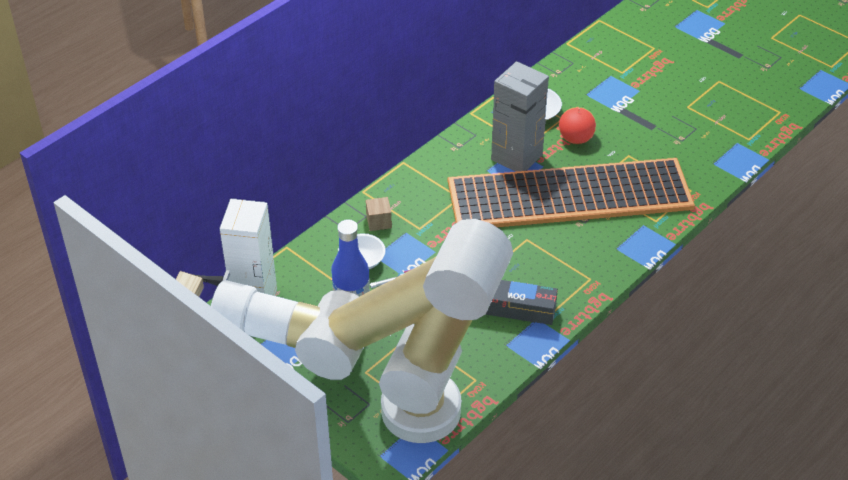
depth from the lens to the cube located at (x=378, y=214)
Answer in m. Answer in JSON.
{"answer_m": 2.43}
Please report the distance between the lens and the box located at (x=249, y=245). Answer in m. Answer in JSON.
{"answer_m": 2.19}
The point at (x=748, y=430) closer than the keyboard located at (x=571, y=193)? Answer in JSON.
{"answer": false}
